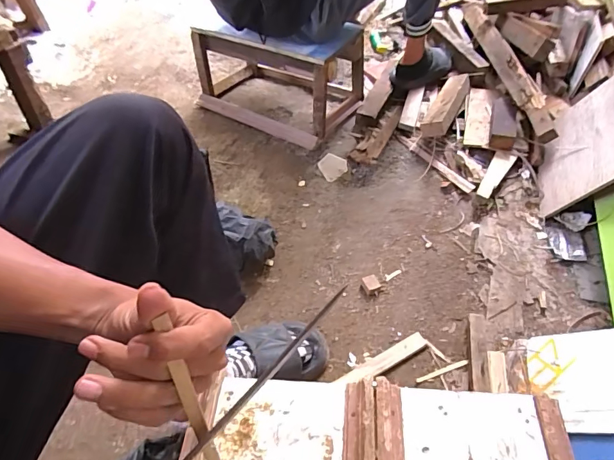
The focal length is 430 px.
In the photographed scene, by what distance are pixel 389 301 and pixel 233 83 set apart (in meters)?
0.879

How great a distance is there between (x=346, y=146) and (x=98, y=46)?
1.027m

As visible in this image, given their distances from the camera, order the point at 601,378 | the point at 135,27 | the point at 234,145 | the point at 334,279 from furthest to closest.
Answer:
the point at 135,27, the point at 234,145, the point at 334,279, the point at 601,378

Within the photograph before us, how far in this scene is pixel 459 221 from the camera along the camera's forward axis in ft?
3.328

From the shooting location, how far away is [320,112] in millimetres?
1149

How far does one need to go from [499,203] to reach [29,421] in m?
1.003

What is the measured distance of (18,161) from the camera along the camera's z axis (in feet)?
1.346

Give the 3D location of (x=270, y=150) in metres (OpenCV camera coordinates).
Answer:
(-0.100, -0.228, 1.226)

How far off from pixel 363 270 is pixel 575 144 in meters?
0.637

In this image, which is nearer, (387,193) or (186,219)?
(186,219)

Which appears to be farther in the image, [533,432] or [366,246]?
[366,246]

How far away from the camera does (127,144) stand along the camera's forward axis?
0.431m

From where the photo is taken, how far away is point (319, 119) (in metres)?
1.154

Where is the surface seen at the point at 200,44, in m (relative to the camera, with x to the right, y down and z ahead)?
(-0.292, -0.515, 1.209)

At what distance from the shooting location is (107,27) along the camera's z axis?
1.696 metres

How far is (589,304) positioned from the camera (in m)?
0.844

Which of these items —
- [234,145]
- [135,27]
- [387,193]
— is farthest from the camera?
[135,27]

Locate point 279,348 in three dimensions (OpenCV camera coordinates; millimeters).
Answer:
(-46, 206, 745)

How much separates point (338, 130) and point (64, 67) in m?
0.950

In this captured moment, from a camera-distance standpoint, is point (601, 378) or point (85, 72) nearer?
point (601, 378)

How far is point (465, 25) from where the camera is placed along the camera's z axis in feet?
5.002

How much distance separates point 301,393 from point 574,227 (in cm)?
84.3

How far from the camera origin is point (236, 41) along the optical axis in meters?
1.127
